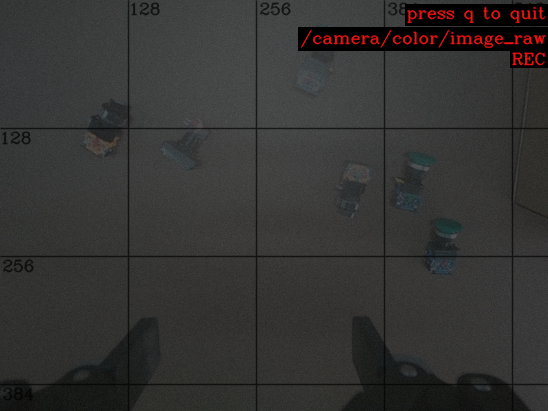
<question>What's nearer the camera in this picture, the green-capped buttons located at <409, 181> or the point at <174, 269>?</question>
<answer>The green-capped buttons located at <409, 181>.</answer>
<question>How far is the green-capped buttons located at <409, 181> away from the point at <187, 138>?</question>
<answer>11.9 inches.</answer>
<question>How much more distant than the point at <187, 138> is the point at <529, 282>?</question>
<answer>2.8 inches.</answer>
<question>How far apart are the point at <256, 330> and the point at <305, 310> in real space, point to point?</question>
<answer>3.6 inches.</answer>
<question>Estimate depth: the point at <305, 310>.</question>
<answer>21.1 inches.</answer>
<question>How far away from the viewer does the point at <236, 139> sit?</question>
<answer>18.0 inches.</answer>
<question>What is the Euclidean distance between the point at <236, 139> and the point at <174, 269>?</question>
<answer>8.9 inches.</answer>
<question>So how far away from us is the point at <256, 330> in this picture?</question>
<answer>21.7 inches.</answer>
